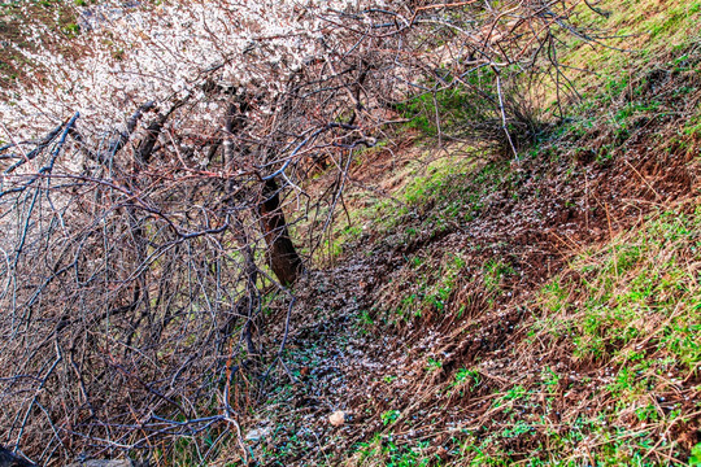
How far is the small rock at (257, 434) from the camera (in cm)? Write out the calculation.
Edges: (244, 438), (270, 430)
True span ≈ 16.6 cm
Span in the image = sqrt((270 - 244)^2 + (438 - 430)^2) = 27 px
Focal length ≈ 460 px
Distance = focal length * true span / span in the image = 460 * 16.6 / 27 = 282.8 cm
